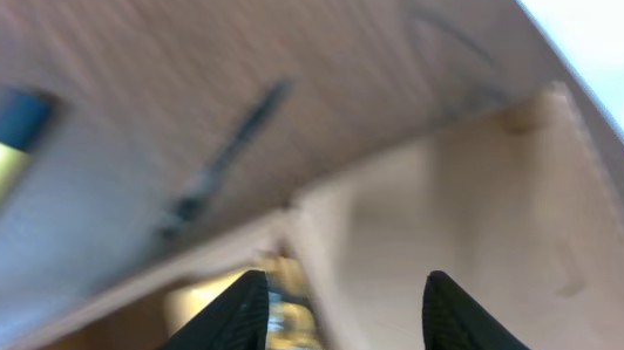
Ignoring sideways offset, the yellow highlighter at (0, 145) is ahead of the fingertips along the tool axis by 13.3 cm.
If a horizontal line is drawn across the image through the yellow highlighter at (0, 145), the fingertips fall below it.
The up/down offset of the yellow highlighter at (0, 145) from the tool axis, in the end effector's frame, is 2.0 cm down.
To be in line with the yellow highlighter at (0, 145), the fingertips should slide 20.3 cm left.
